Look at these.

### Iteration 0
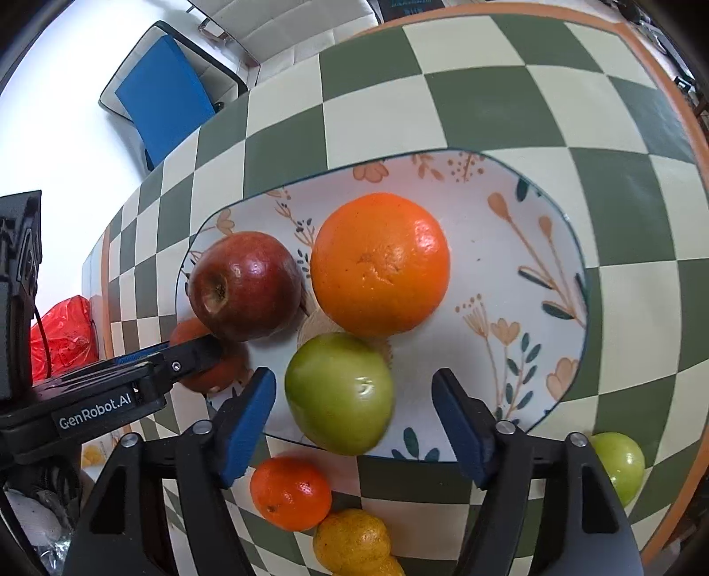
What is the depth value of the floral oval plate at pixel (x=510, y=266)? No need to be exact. approximately 12 centimeters

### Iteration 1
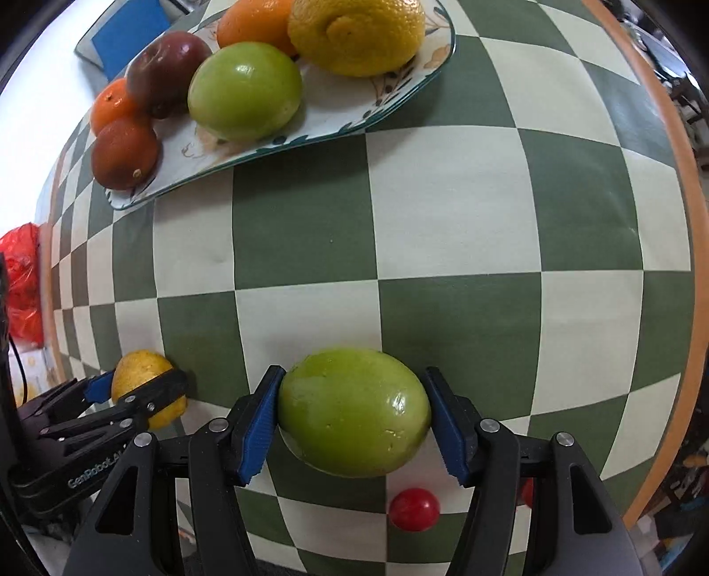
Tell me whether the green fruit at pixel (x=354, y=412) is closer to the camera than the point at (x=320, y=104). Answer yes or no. yes
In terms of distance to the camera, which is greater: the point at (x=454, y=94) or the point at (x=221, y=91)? the point at (x=454, y=94)
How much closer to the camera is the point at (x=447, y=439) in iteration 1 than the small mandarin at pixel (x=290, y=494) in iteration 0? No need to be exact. 7 centimeters
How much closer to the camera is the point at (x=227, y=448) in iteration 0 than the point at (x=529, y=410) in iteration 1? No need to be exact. 5 centimeters
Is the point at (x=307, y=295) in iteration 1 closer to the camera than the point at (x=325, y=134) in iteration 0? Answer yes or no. yes
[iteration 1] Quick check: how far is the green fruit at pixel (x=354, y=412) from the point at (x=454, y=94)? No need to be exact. approximately 15 centimeters
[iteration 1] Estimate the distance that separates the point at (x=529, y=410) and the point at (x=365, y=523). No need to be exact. approximately 13 centimeters
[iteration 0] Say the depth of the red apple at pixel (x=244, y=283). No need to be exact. approximately 12 centimeters
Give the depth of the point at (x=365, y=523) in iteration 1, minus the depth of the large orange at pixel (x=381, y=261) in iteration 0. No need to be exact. 4 centimeters
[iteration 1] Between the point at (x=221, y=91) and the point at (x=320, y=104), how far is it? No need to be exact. approximately 5 centimeters
